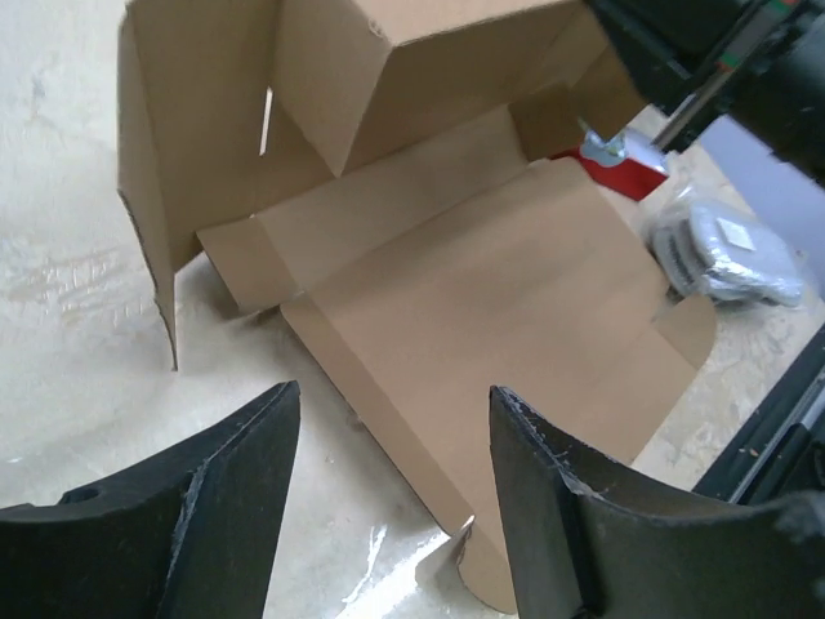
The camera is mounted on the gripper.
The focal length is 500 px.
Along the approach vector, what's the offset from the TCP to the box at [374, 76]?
94 mm.
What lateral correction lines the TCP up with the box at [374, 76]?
7 mm left to line up with the box at [374, 76].
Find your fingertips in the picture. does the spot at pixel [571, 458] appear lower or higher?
In the picture, the spot at pixel [571, 458] appears lower than the fingertips.
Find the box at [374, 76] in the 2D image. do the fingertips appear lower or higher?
The fingertips are lower in the 2D image.
